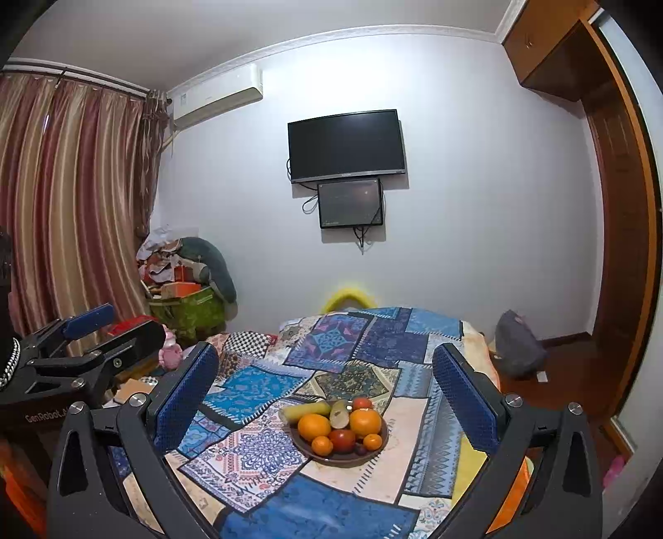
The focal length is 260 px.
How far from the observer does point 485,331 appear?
152.1 centimetres

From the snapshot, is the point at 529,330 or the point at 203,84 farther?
the point at 203,84

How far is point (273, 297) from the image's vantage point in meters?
1.825

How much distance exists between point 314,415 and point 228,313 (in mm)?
1692

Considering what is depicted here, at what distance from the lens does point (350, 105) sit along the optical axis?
4.740ft

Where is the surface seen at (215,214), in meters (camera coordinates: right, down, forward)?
(-0.839, -0.464, 1.825)

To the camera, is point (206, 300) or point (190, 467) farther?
point (206, 300)

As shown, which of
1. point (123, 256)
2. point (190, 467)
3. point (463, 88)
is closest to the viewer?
point (190, 467)

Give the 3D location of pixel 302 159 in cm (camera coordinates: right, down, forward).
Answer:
(-13.8, -74.2, 152.4)

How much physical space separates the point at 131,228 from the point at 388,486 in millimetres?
2185

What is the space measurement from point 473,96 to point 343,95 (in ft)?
3.003

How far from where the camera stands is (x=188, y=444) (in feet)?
1.229

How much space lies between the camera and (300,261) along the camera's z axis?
173.3 centimetres

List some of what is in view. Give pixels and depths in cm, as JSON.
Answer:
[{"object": "brown plate", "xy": [332, 459], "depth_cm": 35.4}]

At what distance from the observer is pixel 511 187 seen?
4.245 feet

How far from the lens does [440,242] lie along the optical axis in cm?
149.5

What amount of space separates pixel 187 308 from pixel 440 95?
2217mm

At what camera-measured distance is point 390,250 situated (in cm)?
158.3
